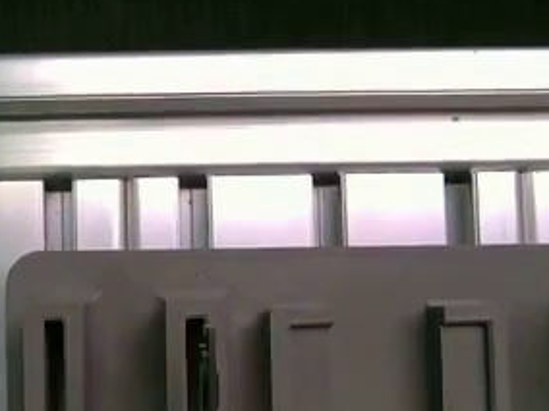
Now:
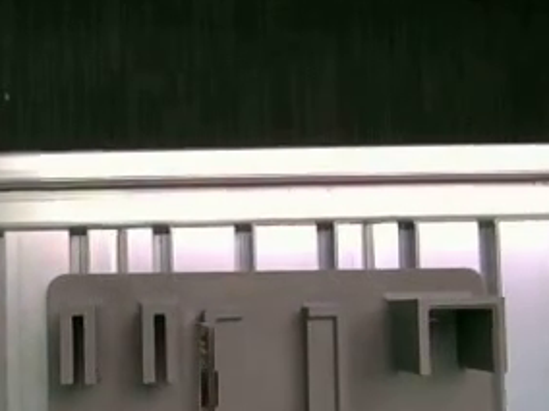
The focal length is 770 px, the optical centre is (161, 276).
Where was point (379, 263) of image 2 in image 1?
[544, 235]
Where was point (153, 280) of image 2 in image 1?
[181, 262]
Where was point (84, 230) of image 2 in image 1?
[68, 181]
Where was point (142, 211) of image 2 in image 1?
[164, 151]
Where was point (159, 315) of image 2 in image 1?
[194, 319]
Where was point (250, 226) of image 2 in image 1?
[337, 175]
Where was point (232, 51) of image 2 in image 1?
[250, 19]
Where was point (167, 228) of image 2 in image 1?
[203, 178]
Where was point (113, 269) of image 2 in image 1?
[115, 243]
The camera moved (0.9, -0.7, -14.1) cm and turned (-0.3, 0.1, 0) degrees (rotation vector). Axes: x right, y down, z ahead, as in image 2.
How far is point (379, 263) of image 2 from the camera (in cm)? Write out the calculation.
In image 1: (544, 235)
Lens distortion: small
Corrected for the turn = (544, 235) rotated by (0.3, -0.1, 0) degrees = (542, 231)
Disparity in x = 542 − 379 = 163 px
Pixels from centre = 542 − 161 = 381 px
Depth = (focal length × move right − pixels from centre × move ahead) ÷ disparity = (770 × 0.9 − 381 × (-14.1)) ÷ 163 = (693 − (-5372.1)) ÷ 163 = 6065.1 ÷ 163 = 37.2 cm
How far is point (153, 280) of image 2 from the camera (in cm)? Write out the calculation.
In image 1: (181, 262)
Lens distortion: small
Corrected for the turn = (181, 262) rotated by (0.3, -0.1, 0) degrees = (180, 258)
Disparity in x = 180 − 153 = 27 px
Pixels from centre = 180 − 161 = 19 px
Depth = (focal length × move right − pixels from centre × move ahead) ÷ disparity = (770 × 0.9 − 19 × (-14.1)) ÷ 27 = (693 − (-267.9)) ÷ 27 = 960.9 ÷ 27 = 35.6 cm
